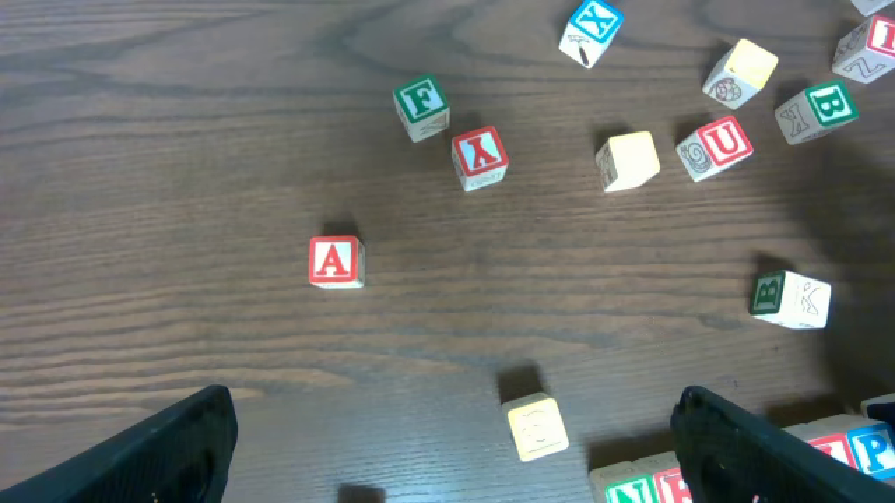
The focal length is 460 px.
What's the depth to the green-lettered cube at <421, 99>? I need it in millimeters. about 311 millimeters
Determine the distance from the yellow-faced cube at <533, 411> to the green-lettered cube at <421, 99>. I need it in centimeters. about 21.6 centimeters
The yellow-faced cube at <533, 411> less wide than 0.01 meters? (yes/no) no
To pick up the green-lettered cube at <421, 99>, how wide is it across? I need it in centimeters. about 3.5 centimeters
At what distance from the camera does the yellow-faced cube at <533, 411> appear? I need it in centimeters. about 27.2 centimeters
